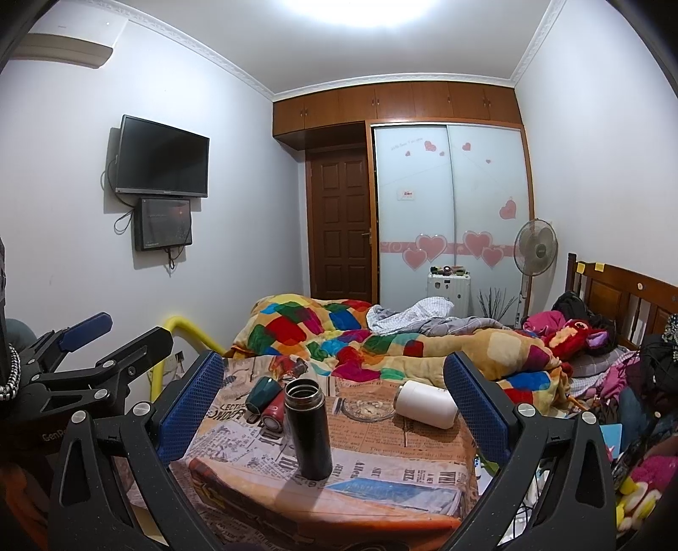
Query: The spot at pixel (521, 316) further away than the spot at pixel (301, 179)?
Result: no
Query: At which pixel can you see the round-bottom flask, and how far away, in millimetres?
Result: This photo doesn't show any round-bottom flask.
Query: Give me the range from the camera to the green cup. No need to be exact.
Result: approx. 566 millimeters
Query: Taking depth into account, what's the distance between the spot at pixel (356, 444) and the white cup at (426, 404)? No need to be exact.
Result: approx. 167 millimeters
